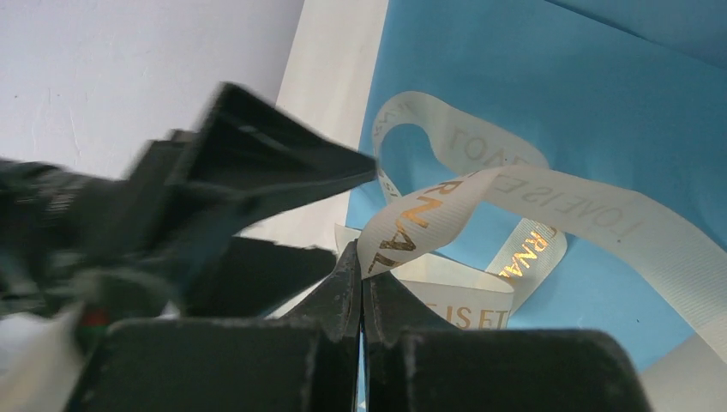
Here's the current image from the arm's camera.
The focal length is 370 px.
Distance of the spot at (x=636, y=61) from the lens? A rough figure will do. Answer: The camera is separated from the spot at (x=636, y=61) by 125 mm.
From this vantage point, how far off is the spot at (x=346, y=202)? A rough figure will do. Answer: The camera is separated from the spot at (x=346, y=202) by 403 mm.
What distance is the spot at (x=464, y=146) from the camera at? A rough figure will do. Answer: The z-distance from the camera to the spot at (x=464, y=146) is 183 mm.
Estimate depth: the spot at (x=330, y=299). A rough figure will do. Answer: In camera coordinates, the spot at (x=330, y=299) has a depth of 88 mm.
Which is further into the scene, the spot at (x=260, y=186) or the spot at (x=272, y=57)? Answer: Of the spot at (x=260, y=186) and the spot at (x=272, y=57), the camera is farther from the spot at (x=272, y=57).
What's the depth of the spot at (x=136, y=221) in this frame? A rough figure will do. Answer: The spot at (x=136, y=221) is at a depth of 117 mm.
